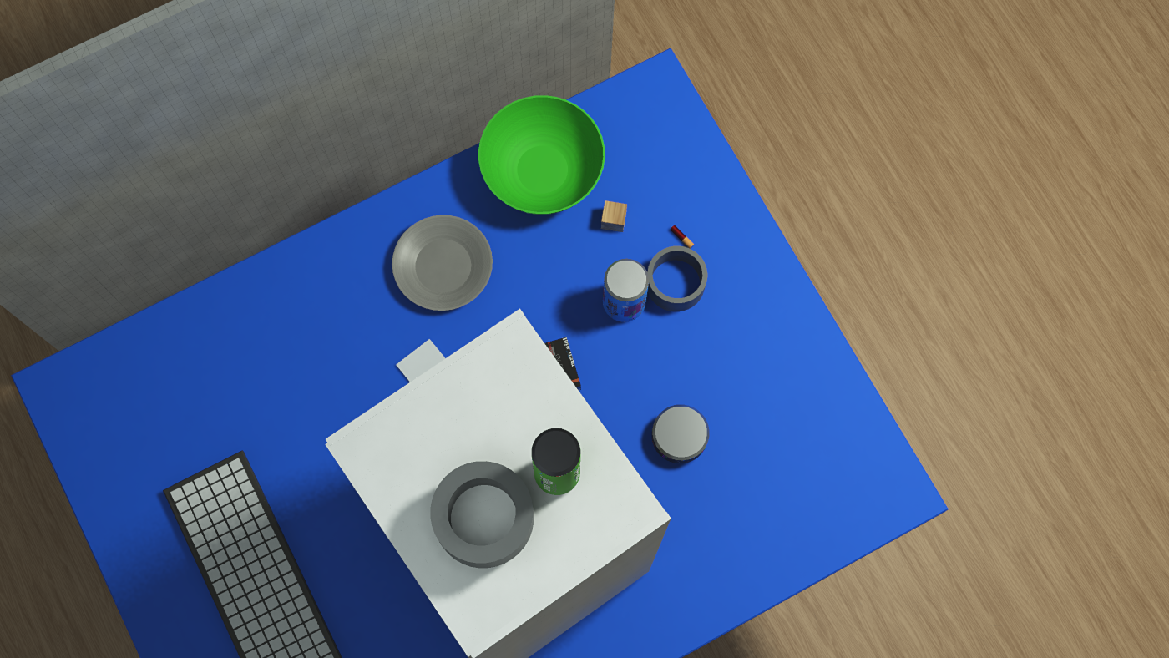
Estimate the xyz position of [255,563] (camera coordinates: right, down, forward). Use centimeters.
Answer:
(-48.2, 34.3, 230.0)

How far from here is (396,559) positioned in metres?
2.320

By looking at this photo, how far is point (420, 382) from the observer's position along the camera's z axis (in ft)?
6.030

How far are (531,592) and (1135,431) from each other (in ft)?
5.820

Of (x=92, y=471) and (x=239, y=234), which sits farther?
(x=239, y=234)

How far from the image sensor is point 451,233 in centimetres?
244.4

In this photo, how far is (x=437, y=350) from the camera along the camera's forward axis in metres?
2.400

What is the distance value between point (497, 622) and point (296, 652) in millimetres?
608

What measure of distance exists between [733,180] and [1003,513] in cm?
102.5

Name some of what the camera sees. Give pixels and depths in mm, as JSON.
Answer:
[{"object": "plate", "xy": [442, 262], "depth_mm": 2436}]

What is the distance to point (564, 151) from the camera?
2484mm

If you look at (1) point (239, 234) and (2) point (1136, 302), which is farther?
(2) point (1136, 302)

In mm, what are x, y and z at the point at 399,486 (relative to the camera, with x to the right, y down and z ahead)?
(-213, 181, 1806)

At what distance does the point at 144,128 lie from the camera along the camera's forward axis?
7.669ft

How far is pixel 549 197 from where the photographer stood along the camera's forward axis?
8.081ft

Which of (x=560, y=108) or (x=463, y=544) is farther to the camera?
(x=560, y=108)

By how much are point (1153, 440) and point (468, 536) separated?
1.828 meters

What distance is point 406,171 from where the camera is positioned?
299.2 centimetres
